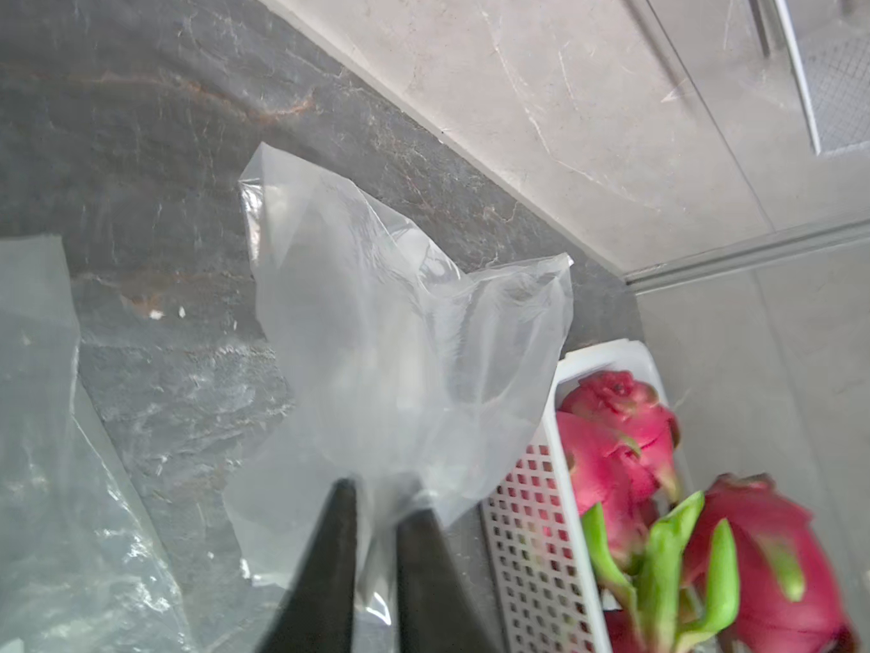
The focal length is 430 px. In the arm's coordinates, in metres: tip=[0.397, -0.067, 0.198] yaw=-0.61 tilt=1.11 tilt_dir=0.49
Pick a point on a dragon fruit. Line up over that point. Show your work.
Dragon fruit: pixel (793, 621)
Where the gripper would land: (135, 495)
Error right in the picture ≈ 0.419 m
Error up in the picture ≈ -0.081 m
Picture right, in the arm's axes = (cos(yaw), sin(yaw)) = (cos(-0.61), sin(-0.61)) = (0.820, -0.573)
Picture up, in the arm's axes = (-sin(yaw), cos(yaw)) = (0.573, 0.820)
Move = error right * picture right + error up * picture up = 0.419 * (0.820, -0.573) + (-0.081) * (0.573, 0.820) = (0.297, -0.307) m
New position = tip + move = (0.397, -0.067) + (0.297, -0.307) = (0.694, -0.374) m
Distance to move = sqrt(0.297^2 + (-0.307)^2) = 0.427 m
Lined up before the move (within 0.02 m)? 0.427 >= 0.02, so no
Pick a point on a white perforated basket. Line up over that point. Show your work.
White perforated basket: pixel (537, 549)
Where the gripper would land: (135, 495)
Error right in the picture ≈ 0.263 m
Error up in the picture ≈ -0.036 m
Picture right, in the arm's axes = (cos(yaw), sin(yaw)) = (cos(-0.61), sin(-0.61)) = (0.820, -0.573)
Picture up, in the arm's axes = (-sin(yaw), cos(yaw)) = (0.573, 0.820)
Move = error right * picture right + error up * picture up = 0.263 * (0.820, -0.573) + (-0.036) * (0.573, 0.820) = (0.195, -0.180) m
New position = tip + move = (0.397, -0.067) + (0.195, -0.180) = (0.592, -0.247) m
Distance to move = sqrt(0.195^2 + (-0.180)^2) = 0.265 m
Lined up before the move (within 0.02 m)? 0.265 >= 0.02, so no
